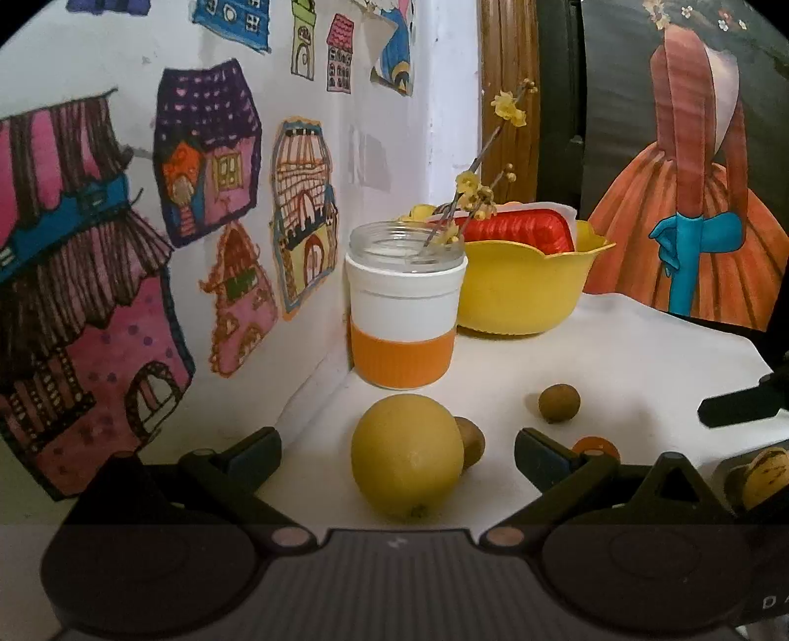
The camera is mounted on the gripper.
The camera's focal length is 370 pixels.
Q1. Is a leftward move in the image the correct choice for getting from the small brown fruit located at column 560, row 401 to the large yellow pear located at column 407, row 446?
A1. Yes

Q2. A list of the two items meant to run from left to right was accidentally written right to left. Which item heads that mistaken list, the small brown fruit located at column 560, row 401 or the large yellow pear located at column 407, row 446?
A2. The small brown fruit

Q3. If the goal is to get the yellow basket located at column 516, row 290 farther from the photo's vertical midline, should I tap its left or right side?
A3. Left

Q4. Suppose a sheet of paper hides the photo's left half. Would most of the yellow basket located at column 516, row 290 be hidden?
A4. No

